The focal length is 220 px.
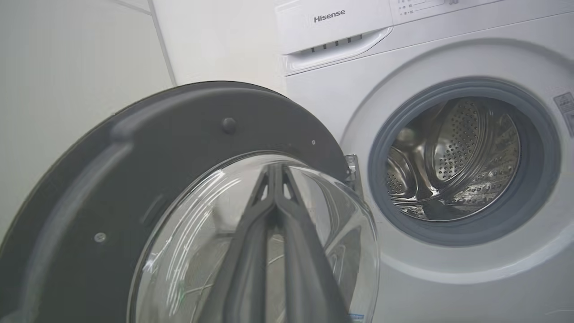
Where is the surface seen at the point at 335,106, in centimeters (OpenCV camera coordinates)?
(9.8, -9.6, 42.8)

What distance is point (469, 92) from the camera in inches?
14.75

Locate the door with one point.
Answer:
(157, 135)

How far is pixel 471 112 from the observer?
2.319ft

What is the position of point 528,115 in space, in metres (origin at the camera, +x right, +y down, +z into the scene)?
(0.428, -0.070, 0.360)

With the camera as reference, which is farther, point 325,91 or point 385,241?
point 385,241

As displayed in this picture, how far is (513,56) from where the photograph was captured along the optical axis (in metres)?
0.343

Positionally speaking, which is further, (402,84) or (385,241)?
(385,241)

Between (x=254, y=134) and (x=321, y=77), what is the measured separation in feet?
0.772

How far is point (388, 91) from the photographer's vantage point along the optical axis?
1.353 feet

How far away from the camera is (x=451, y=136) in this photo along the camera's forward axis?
2.417 ft

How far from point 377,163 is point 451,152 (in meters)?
0.488

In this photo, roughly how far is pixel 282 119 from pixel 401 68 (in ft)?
0.854

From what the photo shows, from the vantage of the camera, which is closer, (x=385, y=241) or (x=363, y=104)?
(x=363, y=104)

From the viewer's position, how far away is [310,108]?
43.8 cm

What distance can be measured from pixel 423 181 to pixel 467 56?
0.558 metres

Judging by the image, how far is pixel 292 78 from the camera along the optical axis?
0.433 metres

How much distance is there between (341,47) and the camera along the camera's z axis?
0.403 metres
